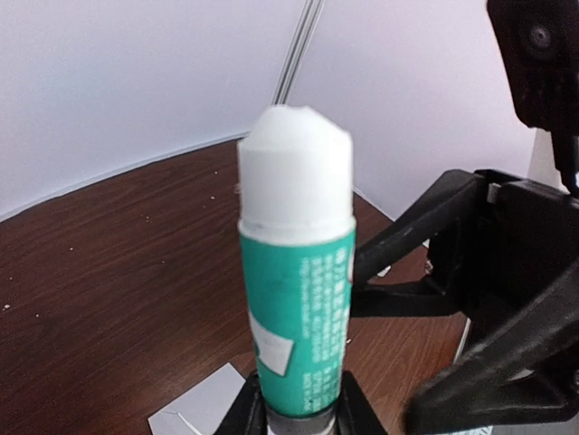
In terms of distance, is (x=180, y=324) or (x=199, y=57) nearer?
(x=180, y=324)

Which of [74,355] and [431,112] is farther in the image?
[431,112]

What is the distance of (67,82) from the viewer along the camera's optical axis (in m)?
0.36

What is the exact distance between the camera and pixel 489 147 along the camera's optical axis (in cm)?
57.0

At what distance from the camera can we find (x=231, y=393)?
1.072 ft

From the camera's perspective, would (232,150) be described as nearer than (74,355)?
No

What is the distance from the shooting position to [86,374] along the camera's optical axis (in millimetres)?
275

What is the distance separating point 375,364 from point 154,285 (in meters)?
0.35

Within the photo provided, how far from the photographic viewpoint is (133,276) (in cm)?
39.5

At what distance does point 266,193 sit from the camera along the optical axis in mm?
48

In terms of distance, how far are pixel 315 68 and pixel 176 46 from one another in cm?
39.2

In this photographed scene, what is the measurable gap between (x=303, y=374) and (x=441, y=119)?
701mm

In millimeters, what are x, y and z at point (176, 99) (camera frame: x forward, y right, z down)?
(576, -256, -271)

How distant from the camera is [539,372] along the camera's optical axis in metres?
0.08

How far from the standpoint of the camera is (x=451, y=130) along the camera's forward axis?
610mm

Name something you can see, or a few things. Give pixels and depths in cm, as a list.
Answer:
- envelope (194, 410): 29.5 cm
- green glue stick (294, 299): 5.3 cm

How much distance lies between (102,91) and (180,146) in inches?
9.97

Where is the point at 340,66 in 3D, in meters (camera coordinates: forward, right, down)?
(0.708, 0.112, -0.413)
